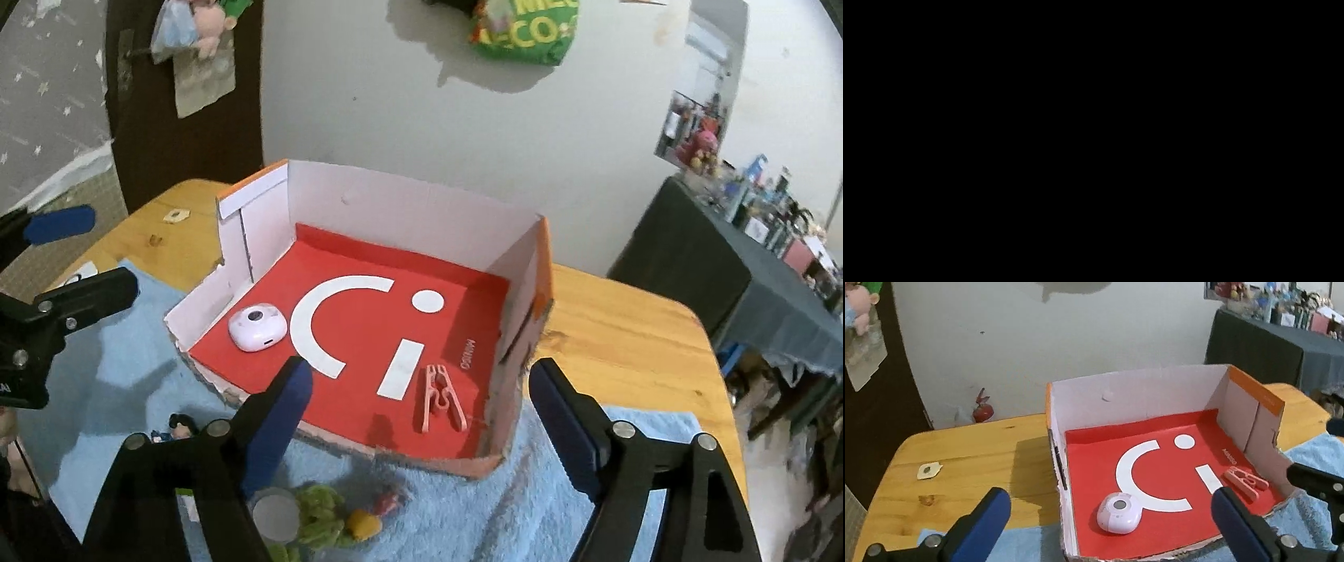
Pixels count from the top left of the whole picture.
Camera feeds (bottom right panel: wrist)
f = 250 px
Teleop here, how wide is the lilac rounded gadget at (1118, 516) so I can set the jaws?
4.6 cm.

How far off is the wooden bench at (957, 462) from whoever took this picture?
35.4 cm.

Roughly how far is the wooden bench at (957, 462) from the lilac rounded gadget at (1118, 516) in the actual scene?
29.1 cm.

